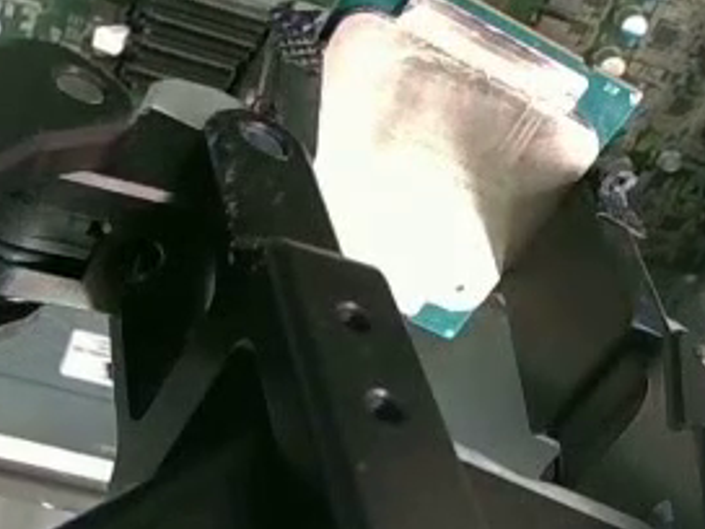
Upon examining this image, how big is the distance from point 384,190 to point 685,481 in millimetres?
63

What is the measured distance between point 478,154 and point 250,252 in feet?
0.20

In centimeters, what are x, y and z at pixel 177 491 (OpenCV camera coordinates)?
(-1.2, 1.6, 7.3)

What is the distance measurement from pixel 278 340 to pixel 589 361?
0.184ft

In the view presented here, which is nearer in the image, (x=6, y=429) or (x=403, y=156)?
(x=403, y=156)

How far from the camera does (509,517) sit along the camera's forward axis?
84mm

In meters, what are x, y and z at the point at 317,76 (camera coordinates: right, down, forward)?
(-0.004, -0.024, 0.131)

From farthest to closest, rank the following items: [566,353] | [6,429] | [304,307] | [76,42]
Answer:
[76,42], [6,429], [566,353], [304,307]

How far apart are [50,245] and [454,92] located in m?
0.06

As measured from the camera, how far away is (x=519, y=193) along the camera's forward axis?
148 millimetres

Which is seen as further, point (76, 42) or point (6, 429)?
point (76, 42)

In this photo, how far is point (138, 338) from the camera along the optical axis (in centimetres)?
10.8

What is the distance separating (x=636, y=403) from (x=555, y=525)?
3.4 centimetres

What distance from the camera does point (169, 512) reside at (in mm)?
71

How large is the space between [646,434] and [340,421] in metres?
0.05

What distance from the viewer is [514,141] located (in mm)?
145

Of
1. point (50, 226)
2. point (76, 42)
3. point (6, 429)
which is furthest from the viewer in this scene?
point (76, 42)

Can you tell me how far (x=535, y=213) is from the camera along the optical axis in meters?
0.15

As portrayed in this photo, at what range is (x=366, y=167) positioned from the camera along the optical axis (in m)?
0.14

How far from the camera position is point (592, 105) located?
5.87 inches

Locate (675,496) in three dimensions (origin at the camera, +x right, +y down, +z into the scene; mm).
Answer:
(30, 21, 95)

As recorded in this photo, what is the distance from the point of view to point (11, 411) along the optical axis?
0.23 meters
